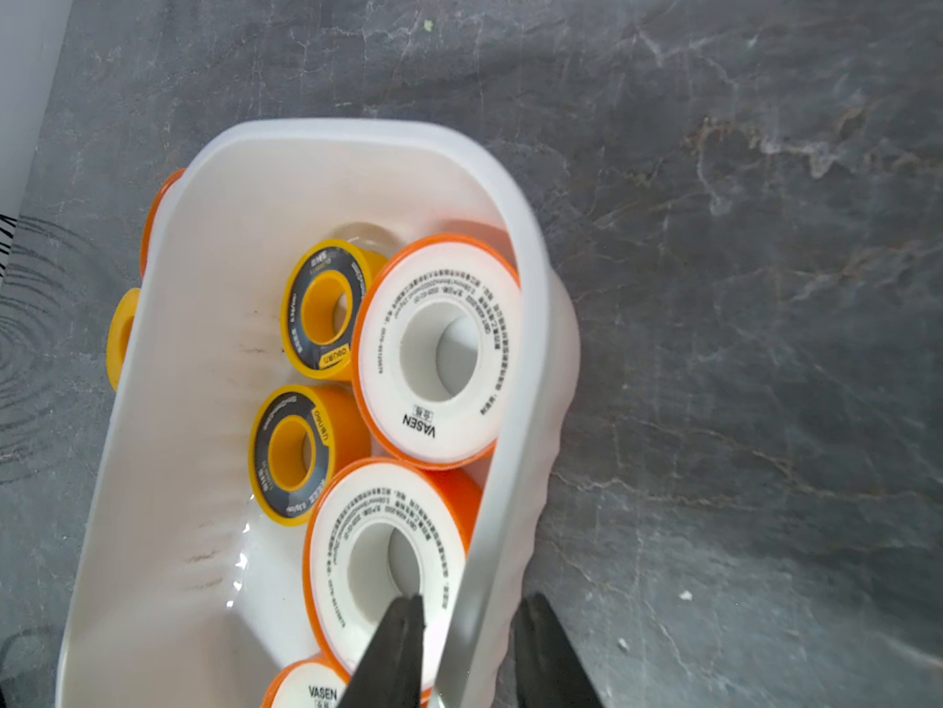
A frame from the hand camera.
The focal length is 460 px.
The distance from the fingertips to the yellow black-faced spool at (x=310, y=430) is 11.2 cm.
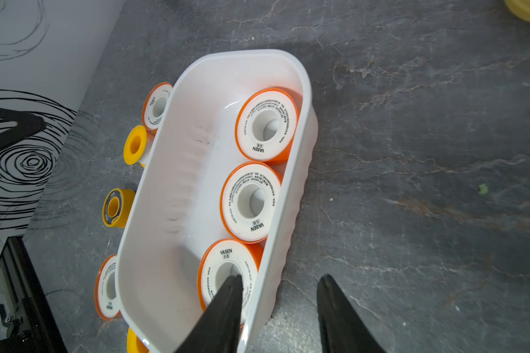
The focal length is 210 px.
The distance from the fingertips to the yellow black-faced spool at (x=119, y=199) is 32.2 cm.
